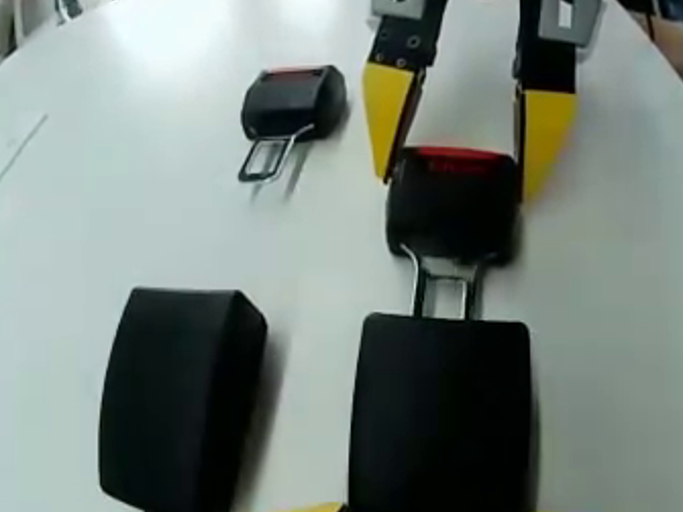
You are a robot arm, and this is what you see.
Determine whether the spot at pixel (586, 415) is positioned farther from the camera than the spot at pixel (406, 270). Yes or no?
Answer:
no
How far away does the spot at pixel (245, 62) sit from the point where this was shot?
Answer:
11.9 in
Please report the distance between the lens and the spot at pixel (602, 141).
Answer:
7.9 in
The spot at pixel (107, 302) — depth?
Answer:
7.3 in
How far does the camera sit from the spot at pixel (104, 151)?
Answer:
10.5 in
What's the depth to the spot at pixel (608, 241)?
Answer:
6.4 in
